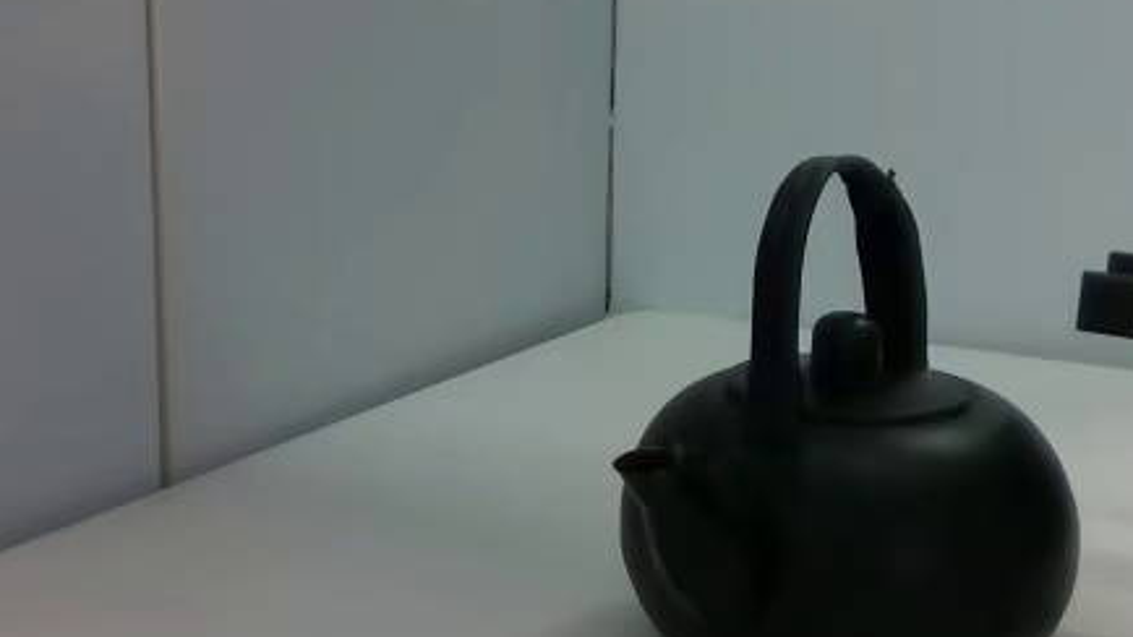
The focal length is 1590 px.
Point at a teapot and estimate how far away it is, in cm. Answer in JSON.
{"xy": [849, 523], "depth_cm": 42.6}
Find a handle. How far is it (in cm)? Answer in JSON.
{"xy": [886, 231], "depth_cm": 49.3}
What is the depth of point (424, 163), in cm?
80.2
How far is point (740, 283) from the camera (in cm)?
96.5
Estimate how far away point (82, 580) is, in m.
0.560
